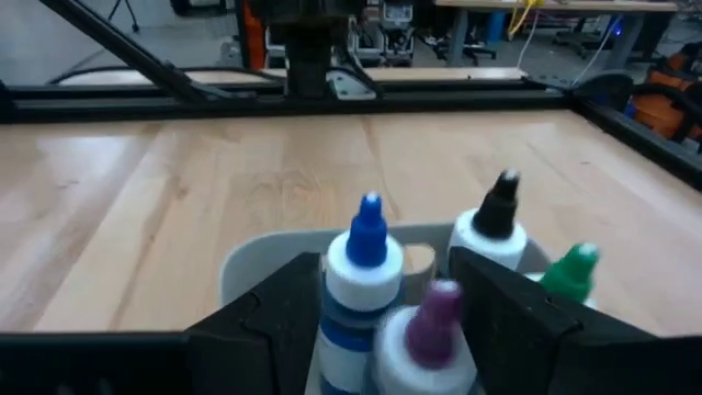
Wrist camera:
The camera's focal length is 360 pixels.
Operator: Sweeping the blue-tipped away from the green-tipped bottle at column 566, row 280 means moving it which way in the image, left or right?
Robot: left
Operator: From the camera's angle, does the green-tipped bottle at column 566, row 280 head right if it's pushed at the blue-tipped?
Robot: no
